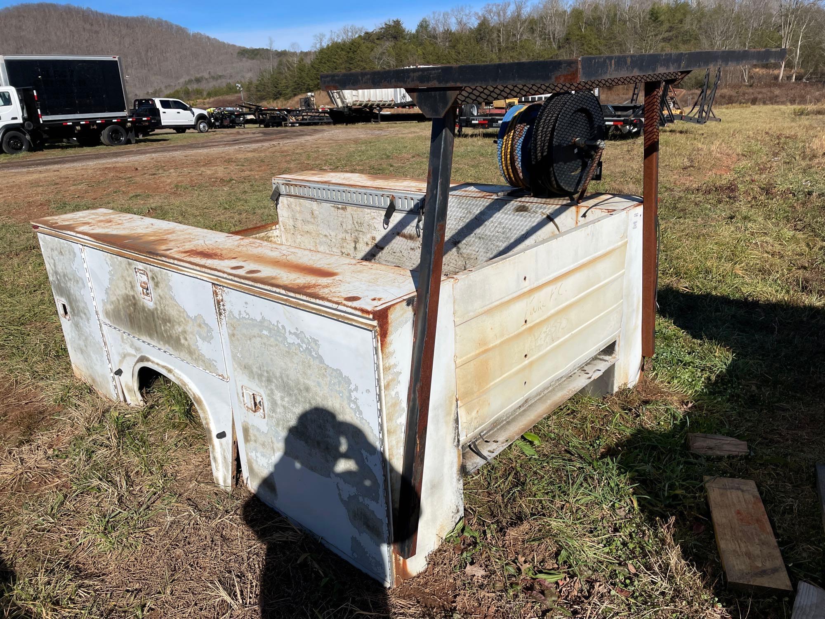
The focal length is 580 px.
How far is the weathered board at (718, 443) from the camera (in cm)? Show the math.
Opposite edges: (688, 443), (748, 448)
Real size ≈ 29.3 cm
Apparent size = √((748 - 688)² + (448 - 443)²) = 60 px
Depth = focal length · real size / apparent size = 580 · 29.3 / 60 = 283.2 cm
